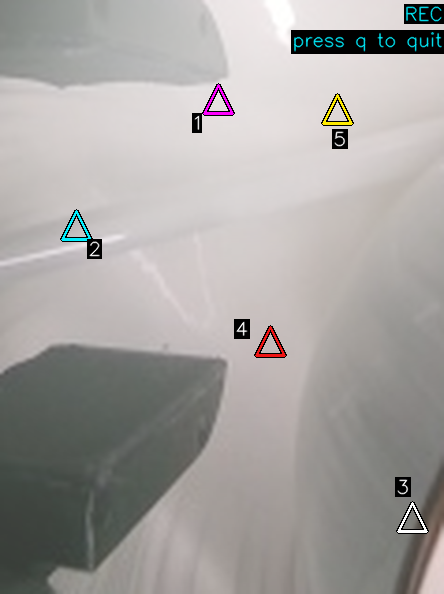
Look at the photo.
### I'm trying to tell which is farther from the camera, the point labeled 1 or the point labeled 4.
point labeled 4

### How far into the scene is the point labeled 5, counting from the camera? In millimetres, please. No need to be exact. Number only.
134

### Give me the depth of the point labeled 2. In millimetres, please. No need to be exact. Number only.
118

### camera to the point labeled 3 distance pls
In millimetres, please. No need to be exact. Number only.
83

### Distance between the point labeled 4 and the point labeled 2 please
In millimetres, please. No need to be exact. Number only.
46

